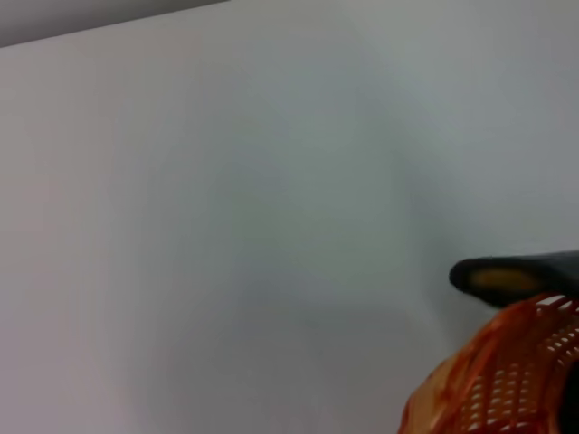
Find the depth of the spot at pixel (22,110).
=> Approximately 33.6 centimeters.
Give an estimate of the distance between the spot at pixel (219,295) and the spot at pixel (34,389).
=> 10.9 centimeters or so.
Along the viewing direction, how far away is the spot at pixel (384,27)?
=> The depth is 35.7 centimeters.
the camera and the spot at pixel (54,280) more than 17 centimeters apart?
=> Yep.
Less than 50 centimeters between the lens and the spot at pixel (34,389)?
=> Yep.
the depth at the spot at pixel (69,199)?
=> 32.5 centimeters.
